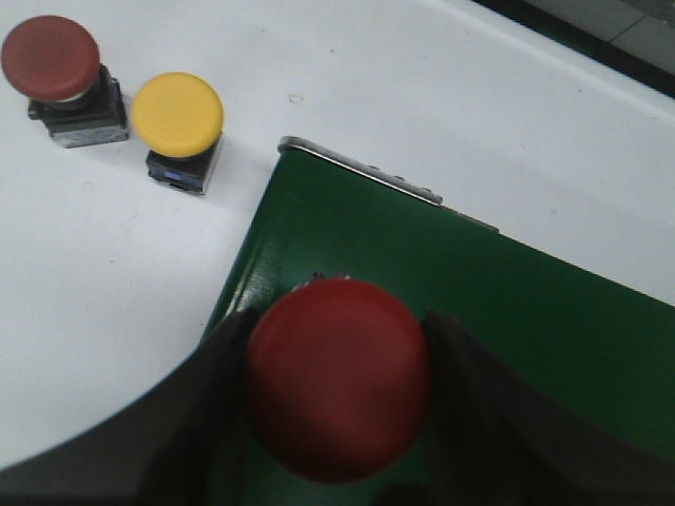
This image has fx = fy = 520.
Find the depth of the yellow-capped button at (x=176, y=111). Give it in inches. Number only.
9

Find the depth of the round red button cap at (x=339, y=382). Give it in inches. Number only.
4

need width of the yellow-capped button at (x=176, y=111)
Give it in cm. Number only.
4

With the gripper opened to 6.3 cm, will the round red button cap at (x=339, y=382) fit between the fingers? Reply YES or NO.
YES

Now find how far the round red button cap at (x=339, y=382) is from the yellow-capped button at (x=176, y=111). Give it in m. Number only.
0.16

